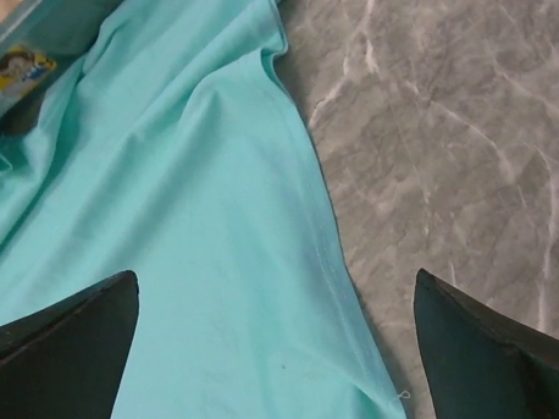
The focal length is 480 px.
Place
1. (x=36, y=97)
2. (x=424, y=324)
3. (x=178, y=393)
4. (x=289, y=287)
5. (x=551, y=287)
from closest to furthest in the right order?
(x=424, y=324) < (x=551, y=287) < (x=289, y=287) < (x=178, y=393) < (x=36, y=97)

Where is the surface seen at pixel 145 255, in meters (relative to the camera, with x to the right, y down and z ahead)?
(-0.096, 0.033, 0.345)

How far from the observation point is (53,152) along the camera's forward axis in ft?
1.19

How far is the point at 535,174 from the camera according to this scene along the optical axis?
0.834ft

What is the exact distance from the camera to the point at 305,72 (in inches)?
12.28

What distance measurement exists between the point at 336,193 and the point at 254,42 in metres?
0.11

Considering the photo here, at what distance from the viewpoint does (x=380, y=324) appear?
0.28 metres

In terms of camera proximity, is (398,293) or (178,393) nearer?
(398,293)

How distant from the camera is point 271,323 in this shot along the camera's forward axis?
304mm

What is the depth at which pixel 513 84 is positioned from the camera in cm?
26.3

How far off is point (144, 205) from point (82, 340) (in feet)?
0.81

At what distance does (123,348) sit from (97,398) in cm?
2.0

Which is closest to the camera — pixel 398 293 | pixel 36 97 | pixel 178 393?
pixel 398 293

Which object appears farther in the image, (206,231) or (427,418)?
(206,231)

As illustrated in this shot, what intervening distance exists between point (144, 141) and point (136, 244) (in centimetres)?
7.6

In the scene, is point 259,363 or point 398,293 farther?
point 259,363

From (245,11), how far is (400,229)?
170 millimetres

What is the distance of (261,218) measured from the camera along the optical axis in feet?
1.03

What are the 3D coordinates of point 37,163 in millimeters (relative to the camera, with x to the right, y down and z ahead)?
(-182, -35, 364)

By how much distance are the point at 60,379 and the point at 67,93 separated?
31.0 cm

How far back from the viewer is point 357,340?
282 millimetres

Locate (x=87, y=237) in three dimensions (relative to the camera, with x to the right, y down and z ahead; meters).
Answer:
(-0.147, 0.022, 0.368)

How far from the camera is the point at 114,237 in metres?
0.36
